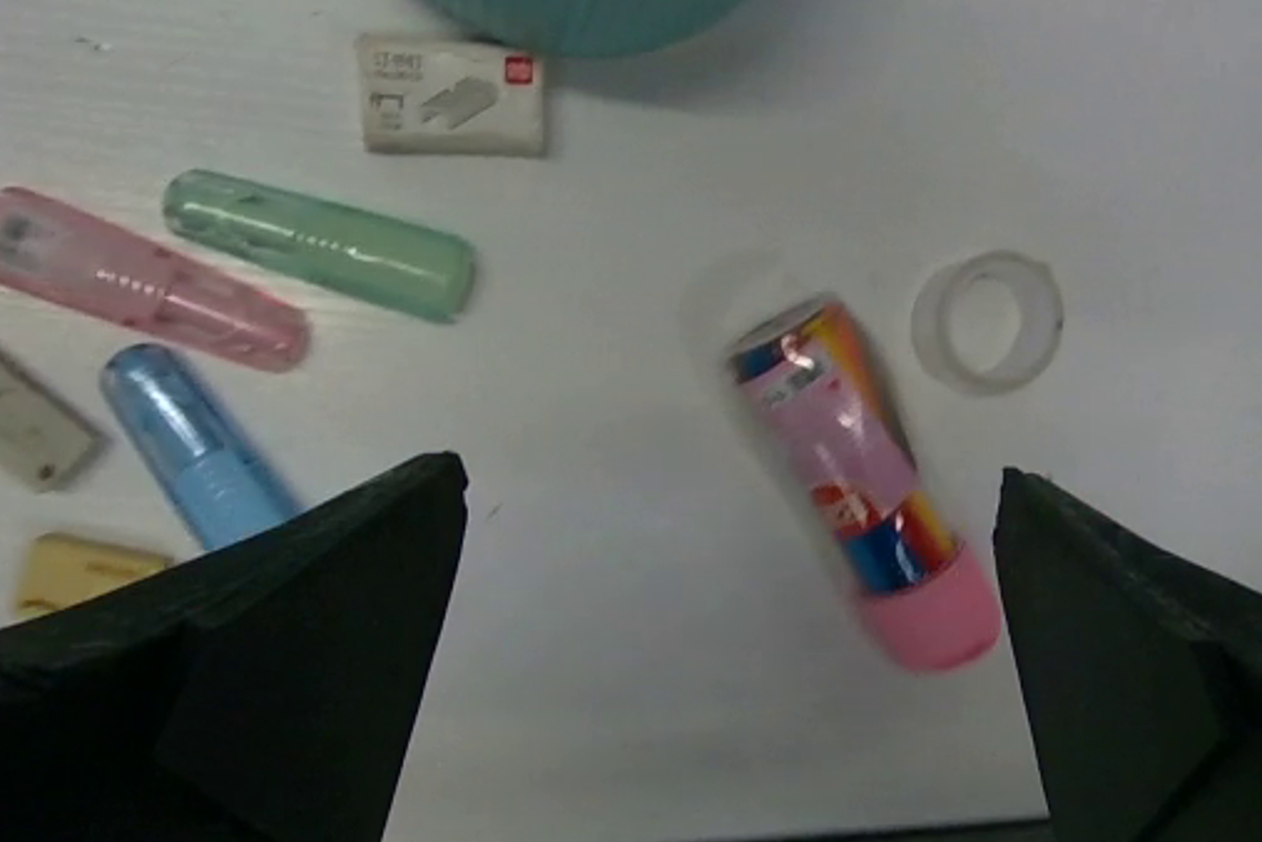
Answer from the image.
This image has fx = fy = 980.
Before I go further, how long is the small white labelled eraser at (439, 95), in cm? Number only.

5.2

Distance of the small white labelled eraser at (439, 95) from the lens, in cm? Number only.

28.8

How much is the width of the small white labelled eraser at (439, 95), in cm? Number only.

3.2

